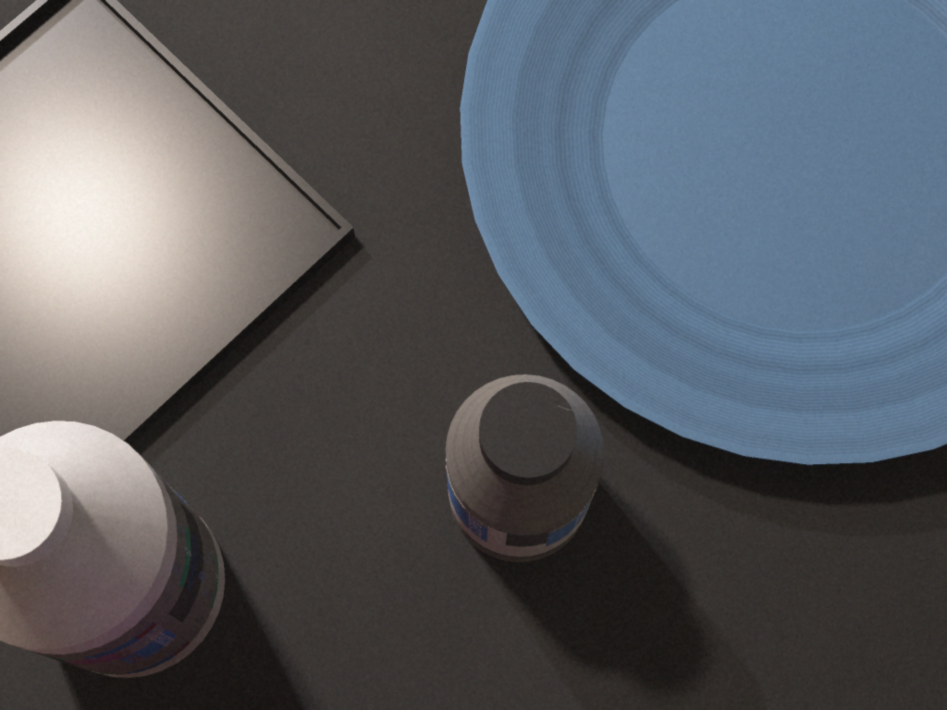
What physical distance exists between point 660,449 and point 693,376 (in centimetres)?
3.0

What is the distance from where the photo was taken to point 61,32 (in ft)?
2.098

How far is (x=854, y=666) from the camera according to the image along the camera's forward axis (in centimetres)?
57.7

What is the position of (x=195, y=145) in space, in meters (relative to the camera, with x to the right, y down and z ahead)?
(-0.108, -0.082, 0.627)

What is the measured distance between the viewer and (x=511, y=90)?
0.618 m

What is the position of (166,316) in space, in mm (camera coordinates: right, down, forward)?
(-116, -15, 608)

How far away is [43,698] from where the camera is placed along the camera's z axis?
1.883 feet

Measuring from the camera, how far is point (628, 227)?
617 mm

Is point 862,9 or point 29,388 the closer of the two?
point 29,388

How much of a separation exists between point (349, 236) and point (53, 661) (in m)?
0.190

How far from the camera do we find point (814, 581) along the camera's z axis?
23.03 inches

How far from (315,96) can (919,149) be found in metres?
0.237

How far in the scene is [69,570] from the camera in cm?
44.8

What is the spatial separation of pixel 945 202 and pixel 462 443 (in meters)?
0.230

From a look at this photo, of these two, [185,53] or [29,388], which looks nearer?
[29,388]

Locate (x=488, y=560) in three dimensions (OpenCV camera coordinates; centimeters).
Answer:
(0.6, 7.5, 58.7)

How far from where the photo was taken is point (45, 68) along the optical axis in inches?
25.02

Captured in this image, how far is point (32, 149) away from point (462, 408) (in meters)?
0.219

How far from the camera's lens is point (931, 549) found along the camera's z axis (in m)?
0.588

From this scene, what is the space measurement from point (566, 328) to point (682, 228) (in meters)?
0.066
